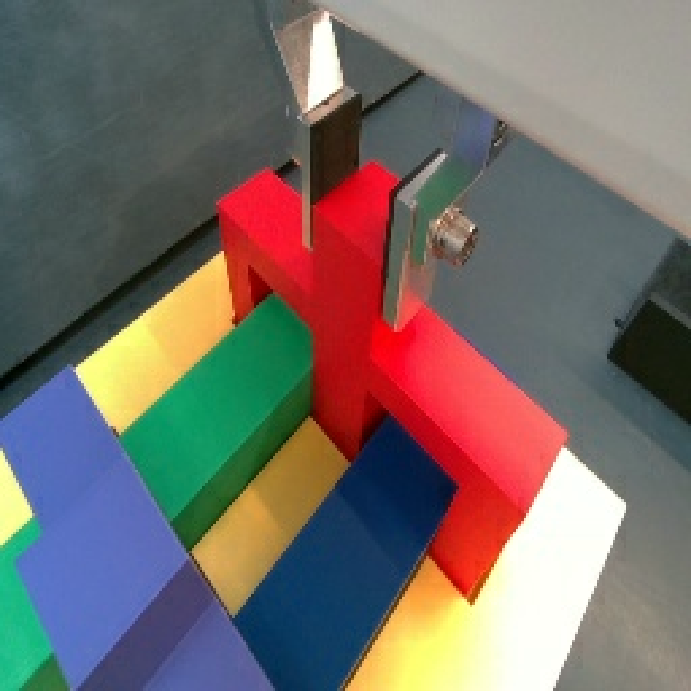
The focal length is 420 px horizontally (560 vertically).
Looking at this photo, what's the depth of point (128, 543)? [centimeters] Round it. ~10 cm
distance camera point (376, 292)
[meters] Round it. ~0.13 m
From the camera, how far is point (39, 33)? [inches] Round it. ~10 in
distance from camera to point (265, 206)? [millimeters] ~189 mm
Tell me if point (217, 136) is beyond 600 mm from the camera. no
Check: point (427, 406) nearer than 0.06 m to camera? no
